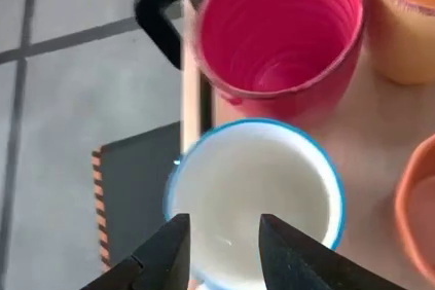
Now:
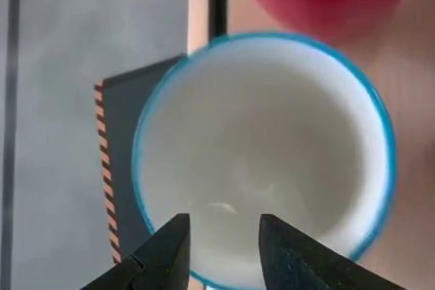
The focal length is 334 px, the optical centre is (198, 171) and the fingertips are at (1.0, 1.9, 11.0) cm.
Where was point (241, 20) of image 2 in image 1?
[224, 116]
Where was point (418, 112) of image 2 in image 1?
[360, 180]
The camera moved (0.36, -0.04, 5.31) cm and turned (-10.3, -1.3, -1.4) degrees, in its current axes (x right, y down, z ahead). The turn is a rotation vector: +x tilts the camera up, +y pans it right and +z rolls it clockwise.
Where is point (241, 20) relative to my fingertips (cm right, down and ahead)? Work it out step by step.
Same point in image 1: (224, 116)
Lens distortion: small, but the parallax is too slight for a reliable depth
Estimated depth ≈ 21.2 cm
Right of the camera = (x - centre x) · depth / focal length = (241 - 198) · 21.2 / 334 = 2.7 cm
Down from the camera = (y - centre y) · depth / focal length = (20 - 171) · 21.2 / 334 = -9.6 cm
Offset = (right, down, depth) - fingertips = (2.7, -9.6, 21.2) - (1.0, 1.9, 11.0) = (1.7, -11.5, 10.2) cm
Would closing now pinch that exact spot? no
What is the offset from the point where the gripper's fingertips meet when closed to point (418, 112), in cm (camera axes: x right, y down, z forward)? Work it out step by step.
Same point in image 1: (360, 180)
Lens distortion: small
Corrected for the turn = (360, 180) rotated by (10.3, 1.3, 1.4) degrees = (372, 123)
Shift in x = 372 - 418 = -46 px
Pixels from centre = 372 - 198 = 174 px
Depth = (focal length · move right - pixels from centre · move ahead) / shift = (334 · 0.36 - 174 · 5.31) / (-46) = (120.24 - 923.94) / (-46) = -803.7 / (-46) = 17.5 cm
Right of the camera = (x - centre x) · depth / focal length = (418 - 198) · 17.5 / 334 = 11.5 cm
Down from the camera = (y - centre y) · depth / focal length = (112 - 171) · 17.5 / 334 = -3.1 cm
Offset = (right, down, depth) - fingertips = (11.5, -3.1, 17.5) - (1.0, 1.9, 11.0) = (10.5, -5.0, 6.5) cm
Would closing now pinch that exact spot? no
